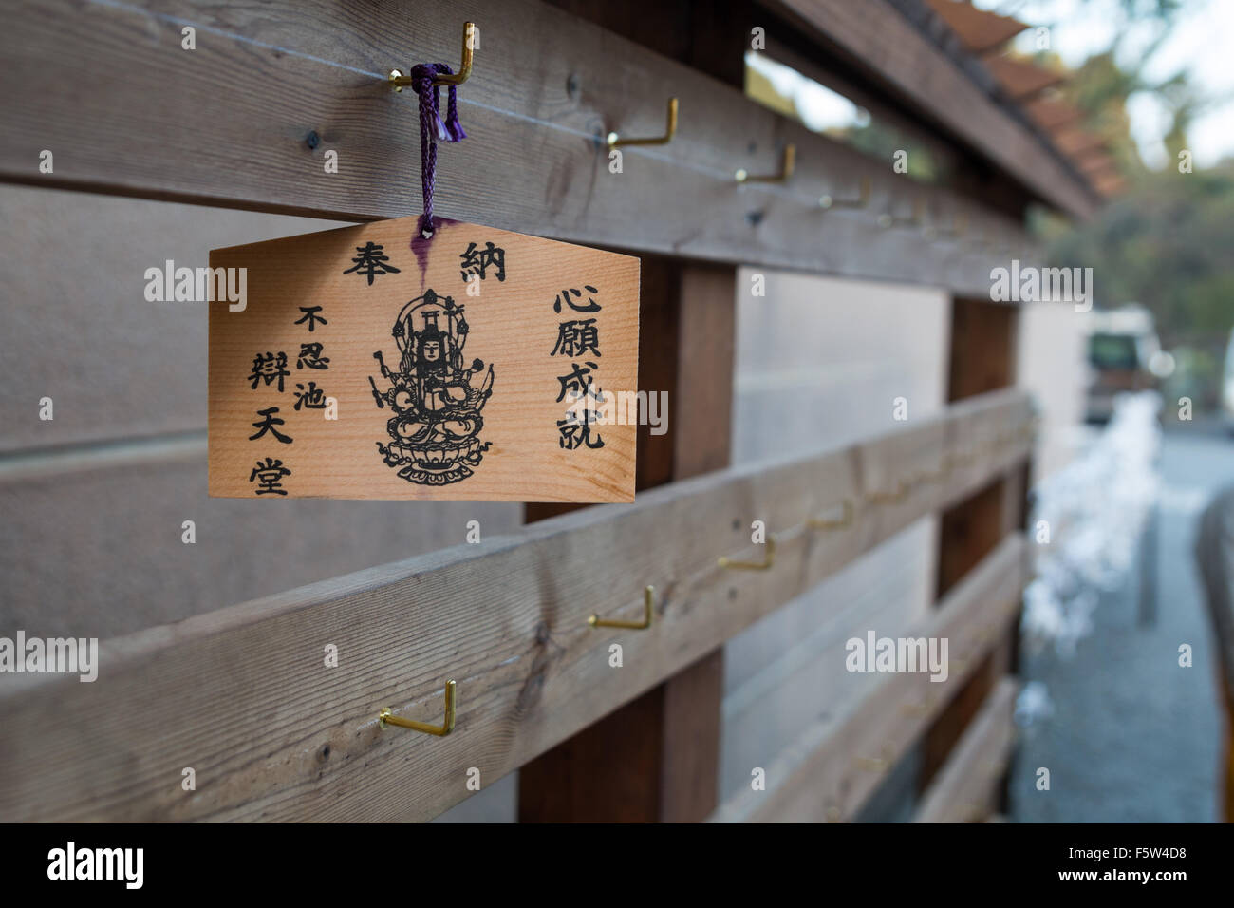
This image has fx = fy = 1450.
Prompt: Say which is nearer to the lens: point (680, 777) or the hanging wooden tablet. Format: JSON
Response: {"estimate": "hanging wooden tablet"}

Prompt: Which is further into the scene, the purple braided cord or the horizontal wooden slat @ (888, 707)? Format: JSON
Response: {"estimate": "horizontal wooden slat"}

Prompt: Work out how far point (161, 737) is from the camera's viewpoint. Use millimetres. Roughly is fine. Format: JSON
Response: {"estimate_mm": 428}

Prompt: Can you tell how far point (500, 676) is from the camera (millimetres)? Roughly is fine. Format: JSON
Response: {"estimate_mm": 539}

Prompt: Let me check the distance from the horizontal wooden slat @ (888, 707) to point (500, 676). Use millimetres. Roughly is fine. Format: JSON
Response: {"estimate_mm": 480}

Prompt: Compute the depth of point (175, 91) in camera coordinates. Use millimetres. Roughly is fine. Format: JSON
Response: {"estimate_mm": 419}

